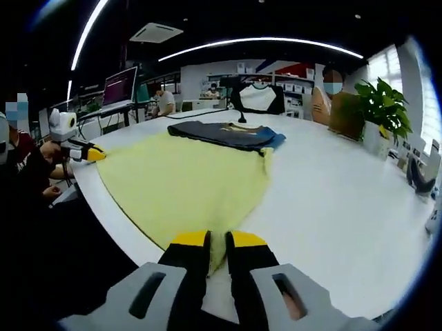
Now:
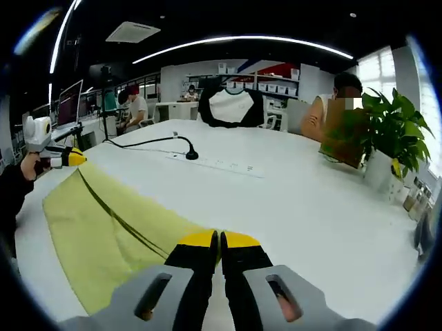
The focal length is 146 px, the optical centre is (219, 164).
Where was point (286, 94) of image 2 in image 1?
[302, 93]
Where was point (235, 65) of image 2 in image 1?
[253, 65]
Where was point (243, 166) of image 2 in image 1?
[276, 127]
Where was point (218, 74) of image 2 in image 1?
[237, 74]
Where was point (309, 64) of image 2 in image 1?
[323, 64]
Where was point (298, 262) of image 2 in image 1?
[317, 153]
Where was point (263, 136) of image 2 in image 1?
[285, 119]
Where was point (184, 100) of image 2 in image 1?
[206, 97]
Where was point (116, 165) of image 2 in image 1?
hidden
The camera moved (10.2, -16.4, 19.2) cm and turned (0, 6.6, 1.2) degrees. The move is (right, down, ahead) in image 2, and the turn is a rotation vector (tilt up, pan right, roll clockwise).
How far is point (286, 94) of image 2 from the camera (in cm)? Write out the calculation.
Same point in image 1: (302, 93)
Lens distortion: too large to triangulate
Depth: about 385.7 cm
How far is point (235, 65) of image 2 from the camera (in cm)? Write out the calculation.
Same point in image 1: (253, 65)
Lens distortion: too large to triangulate
Depth: about 430.9 cm
